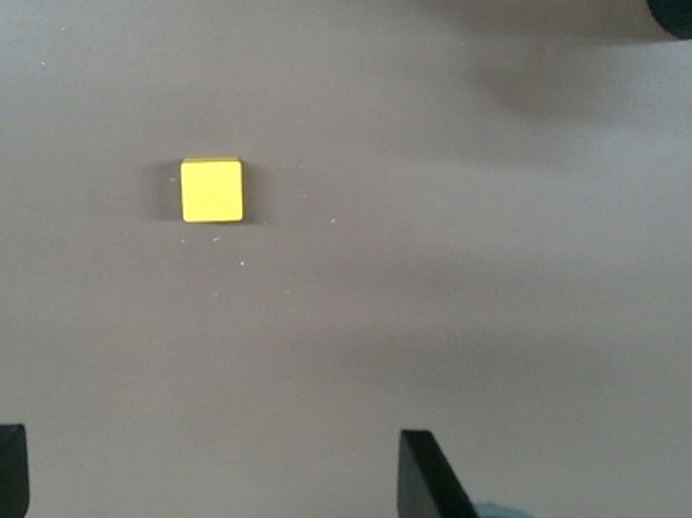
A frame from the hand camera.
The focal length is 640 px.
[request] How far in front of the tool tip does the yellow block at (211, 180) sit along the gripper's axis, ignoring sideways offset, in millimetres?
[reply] about 373 mm
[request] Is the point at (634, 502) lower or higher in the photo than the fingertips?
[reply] lower
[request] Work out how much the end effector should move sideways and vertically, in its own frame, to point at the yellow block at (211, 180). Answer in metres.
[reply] left: 0.026 m; up: 0.046 m
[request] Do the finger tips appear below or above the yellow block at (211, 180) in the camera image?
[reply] below
